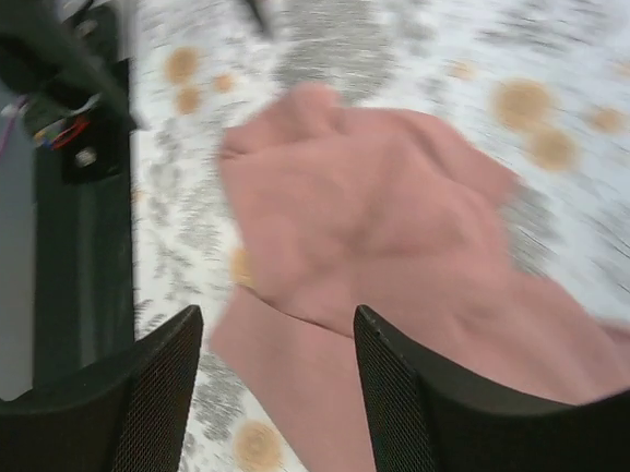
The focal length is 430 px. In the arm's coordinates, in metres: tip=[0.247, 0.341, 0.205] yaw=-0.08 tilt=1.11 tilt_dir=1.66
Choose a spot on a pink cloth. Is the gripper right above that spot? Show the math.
Pink cloth: pixel (364, 206)
Where the gripper would land: (343, 330)
Gap right in the image ≈ 0.017 m
Gap up in the image ≈ 0.079 m
Image right, in the arm's axes = (cos(yaw), sin(yaw)) = (cos(-0.08), sin(-0.08)) = (0.997, -0.080)
Image up, in the arm's axes = (-sin(yaw), cos(yaw)) = (0.080, 0.997)
Move = gap right · image right + gap up · image up = 0.017 · (0.997, -0.080) + 0.079 · (0.080, 0.997) = (0.023, 0.077) m
Target = tip + move = (0.247, 0.341) + (0.023, 0.077) = (0.270, 0.418) m
Length of the move = √(0.023² + 0.077²) = 0.080 m
Lined up (within 0.02 m)? 0.080 ≥ 0.02, so no
